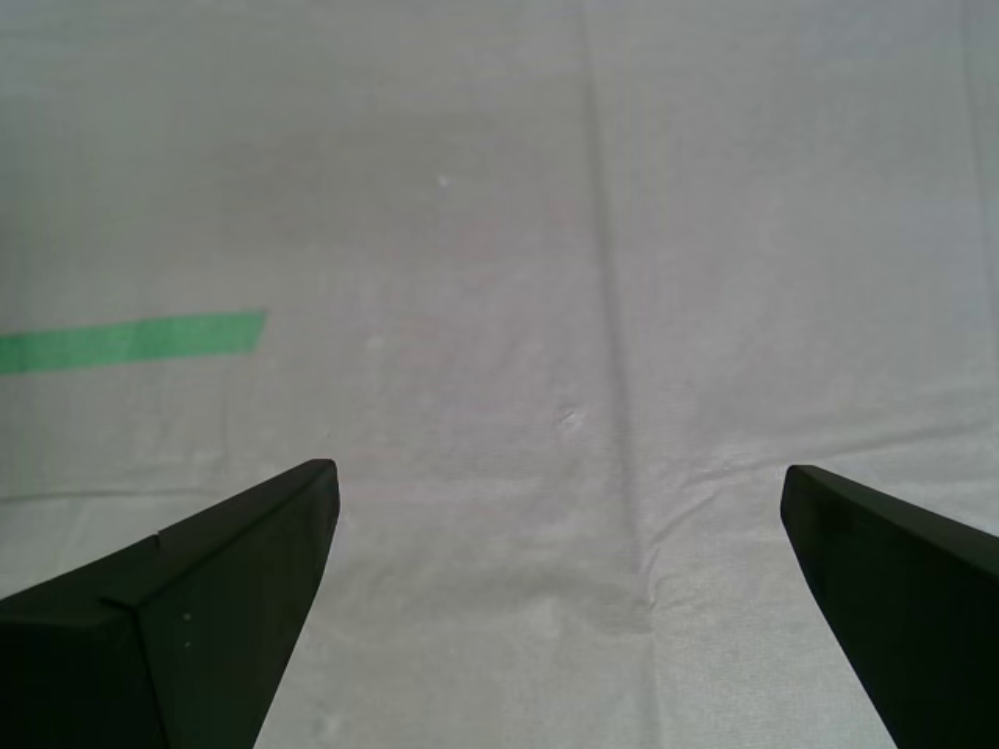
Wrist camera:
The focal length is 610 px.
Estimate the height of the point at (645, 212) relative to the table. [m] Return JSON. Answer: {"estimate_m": 0.00}
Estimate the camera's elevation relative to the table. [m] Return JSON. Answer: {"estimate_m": 0.28}
